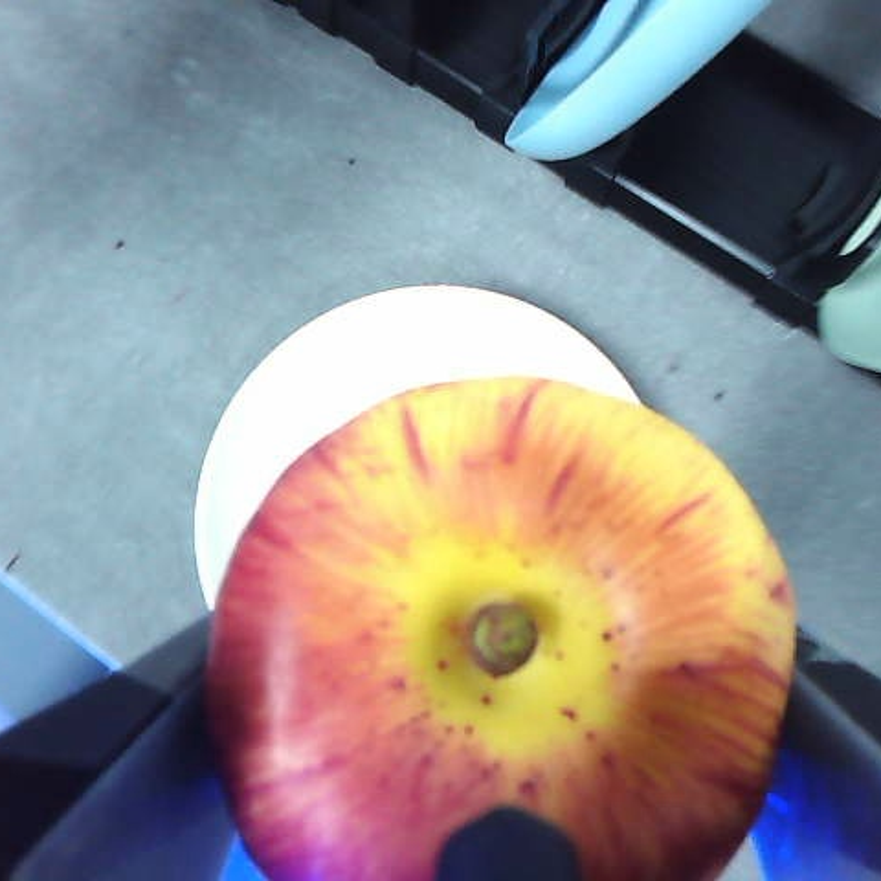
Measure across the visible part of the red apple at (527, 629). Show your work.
True size ≈ 6.5 cm
Endpoints: (215, 629), (793, 629)
Size in the image = 793 - 215 = 578 px
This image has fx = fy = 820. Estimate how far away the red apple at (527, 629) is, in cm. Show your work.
Distance from the camera = focal length · true size / size in the image = 820 · 6.5 / 578 = 9.2 cm
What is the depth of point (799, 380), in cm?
38.9
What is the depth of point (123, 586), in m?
0.370
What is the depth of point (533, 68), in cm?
38.9
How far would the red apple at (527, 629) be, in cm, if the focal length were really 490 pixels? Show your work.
Distance from the camera = focal length · true size / size in the image = 490 · 6.5 / 578 = 5.5 cm
